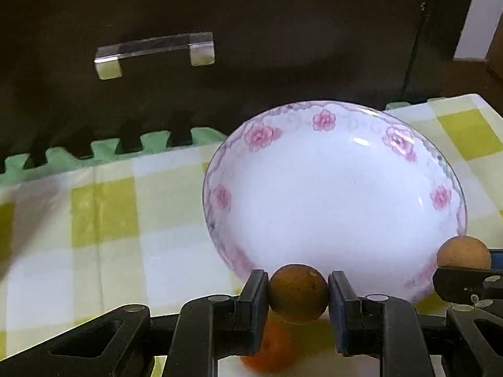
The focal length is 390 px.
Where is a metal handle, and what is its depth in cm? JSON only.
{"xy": [197, 42], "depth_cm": 27.0}
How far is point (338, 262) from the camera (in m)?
0.266
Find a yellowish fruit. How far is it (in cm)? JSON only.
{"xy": [297, 294], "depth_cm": 14.2}
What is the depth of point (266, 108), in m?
0.350
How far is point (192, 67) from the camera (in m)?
0.300
